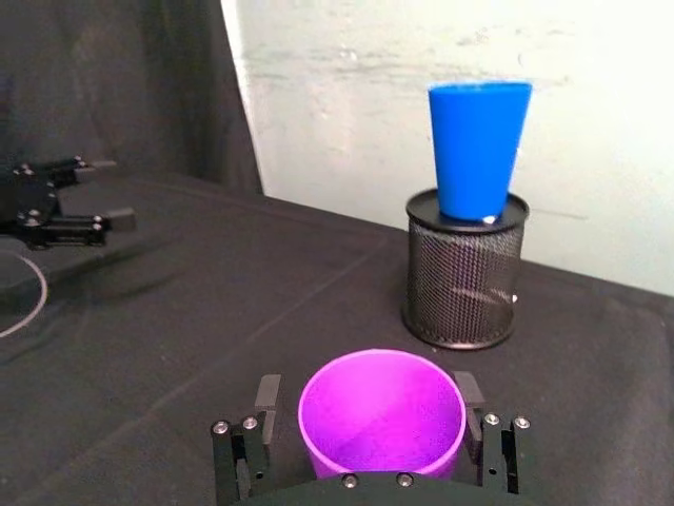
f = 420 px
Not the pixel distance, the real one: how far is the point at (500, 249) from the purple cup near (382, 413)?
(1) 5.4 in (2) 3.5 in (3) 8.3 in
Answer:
(1) 5.4 in
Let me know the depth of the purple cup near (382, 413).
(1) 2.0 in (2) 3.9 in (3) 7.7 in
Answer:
(3) 7.7 in
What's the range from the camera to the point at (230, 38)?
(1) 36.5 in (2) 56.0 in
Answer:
(1) 36.5 in
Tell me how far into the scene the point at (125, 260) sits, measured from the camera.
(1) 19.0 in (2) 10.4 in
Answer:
(1) 19.0 in
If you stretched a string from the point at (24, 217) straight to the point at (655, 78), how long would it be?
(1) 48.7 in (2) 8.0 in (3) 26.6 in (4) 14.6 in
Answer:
(3) 26.6 in
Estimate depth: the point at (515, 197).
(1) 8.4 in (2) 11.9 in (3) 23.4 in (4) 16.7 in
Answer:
(2) 11.9 in
